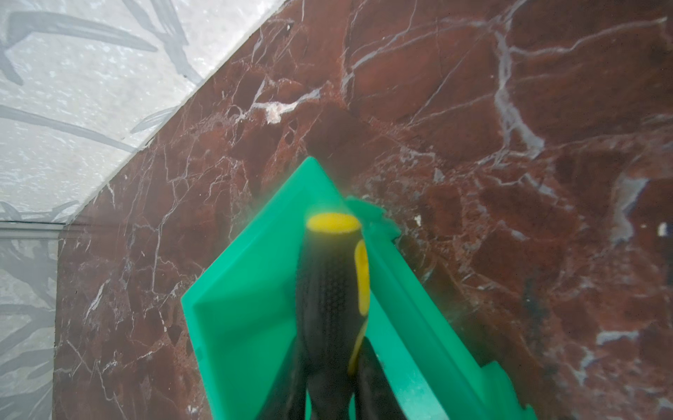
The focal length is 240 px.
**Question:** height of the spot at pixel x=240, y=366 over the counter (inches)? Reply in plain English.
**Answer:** It's 2.4 inches up.

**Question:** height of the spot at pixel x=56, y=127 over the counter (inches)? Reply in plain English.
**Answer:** Its height is 3.0 inches.

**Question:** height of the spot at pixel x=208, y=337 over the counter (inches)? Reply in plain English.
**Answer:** It's 3.0 inches up.

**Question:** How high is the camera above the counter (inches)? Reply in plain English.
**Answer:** The camera is at 6.5 inches.

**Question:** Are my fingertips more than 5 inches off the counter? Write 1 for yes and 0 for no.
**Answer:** 0

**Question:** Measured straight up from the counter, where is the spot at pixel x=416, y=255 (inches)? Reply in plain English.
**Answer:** It's 0.0 inches up.

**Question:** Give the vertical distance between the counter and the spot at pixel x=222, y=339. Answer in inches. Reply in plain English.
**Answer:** It's 2.7 inches up.

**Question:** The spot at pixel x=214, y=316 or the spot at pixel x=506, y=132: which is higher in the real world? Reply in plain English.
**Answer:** The spot at pixel x=214, y=316 is higher.

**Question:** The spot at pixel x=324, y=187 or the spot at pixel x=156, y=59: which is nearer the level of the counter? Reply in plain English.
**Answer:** The spot at pixel x=156, y=59 is lower.

